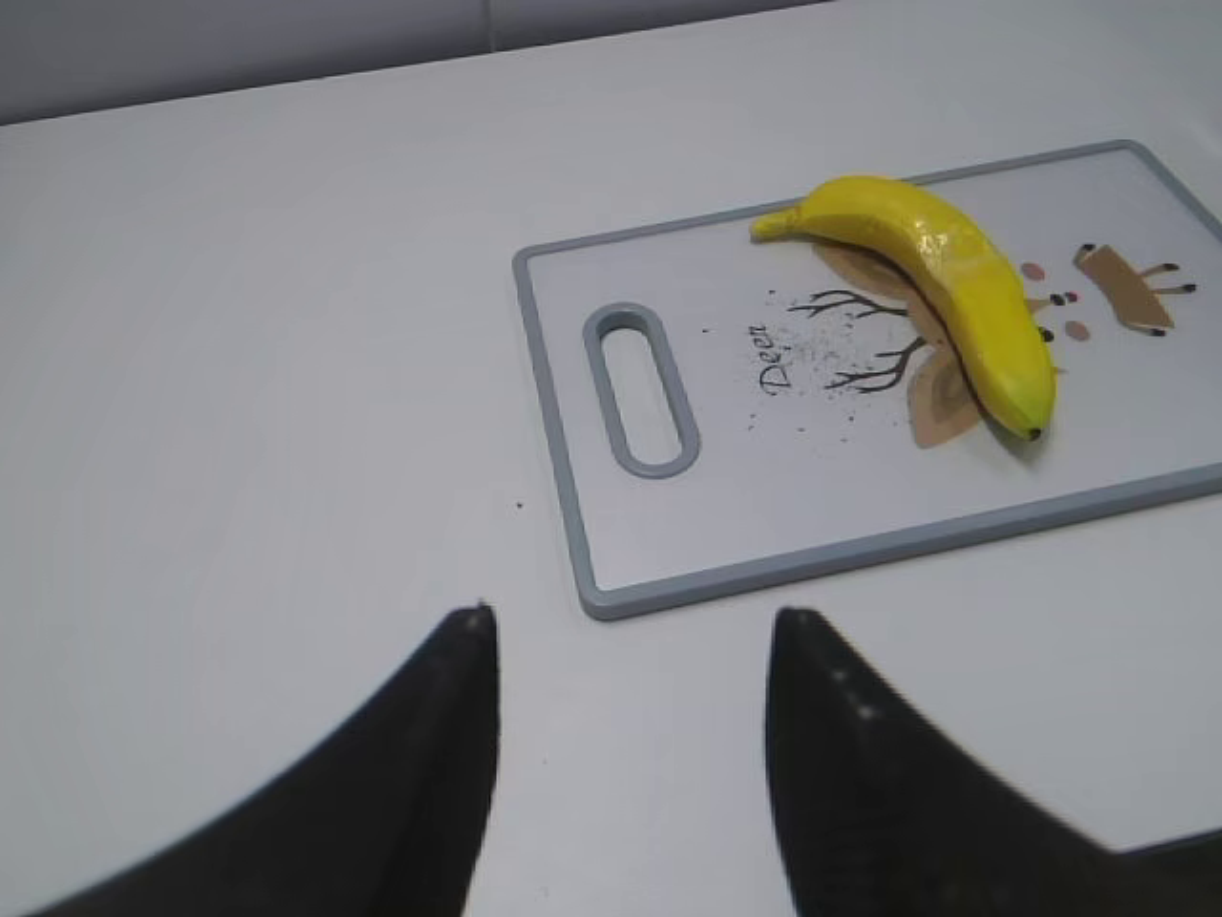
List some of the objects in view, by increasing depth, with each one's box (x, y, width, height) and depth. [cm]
- white cutting board: [516, 141, 706, 478]; 41.6 cm
- yellow banana: [750, 176, 306, 263]; 43.5 cm

